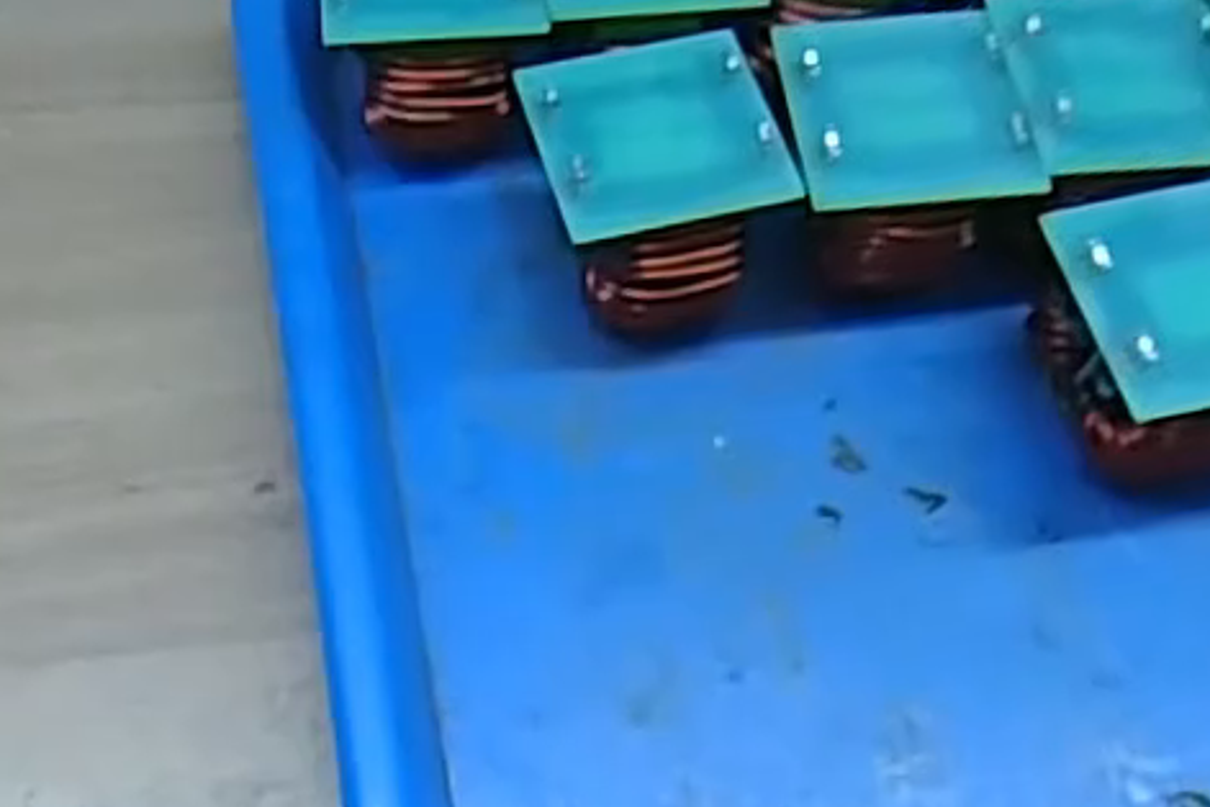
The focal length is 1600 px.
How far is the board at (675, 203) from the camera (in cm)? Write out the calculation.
Endpoints: (617, 47), (708, 323)
Physical span ≈ 6.1 cm
Span in pixels = √((708 − 617)² + (323 − 47)²) = 291 px
Distance = focal length × physical span / span in pixels = 1600 × 6.1 / 291 = 33.5 cm
